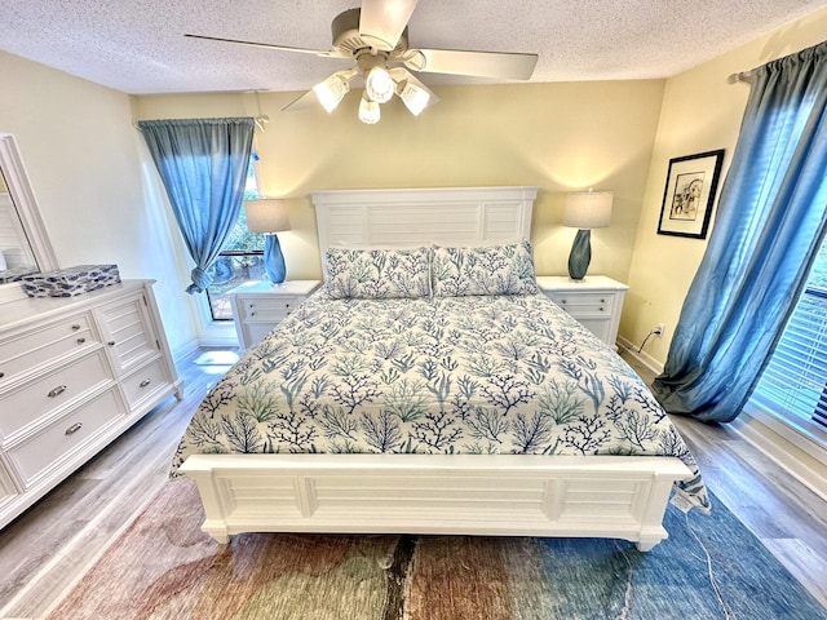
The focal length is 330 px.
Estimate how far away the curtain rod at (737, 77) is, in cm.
188.8
